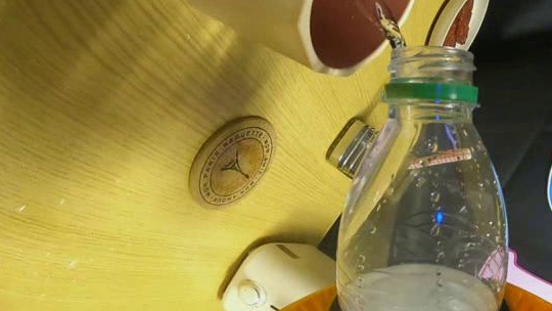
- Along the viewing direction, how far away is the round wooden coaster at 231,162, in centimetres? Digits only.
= 27.5
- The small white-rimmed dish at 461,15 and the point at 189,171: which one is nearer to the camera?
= point at 189,171
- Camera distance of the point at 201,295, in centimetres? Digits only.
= 34.9
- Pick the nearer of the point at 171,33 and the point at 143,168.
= point at 171,33
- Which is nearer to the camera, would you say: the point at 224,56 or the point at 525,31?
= point at 224,56
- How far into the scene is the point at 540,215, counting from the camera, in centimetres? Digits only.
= 49.7
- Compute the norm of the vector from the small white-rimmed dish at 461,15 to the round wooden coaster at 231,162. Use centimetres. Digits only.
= 46.6
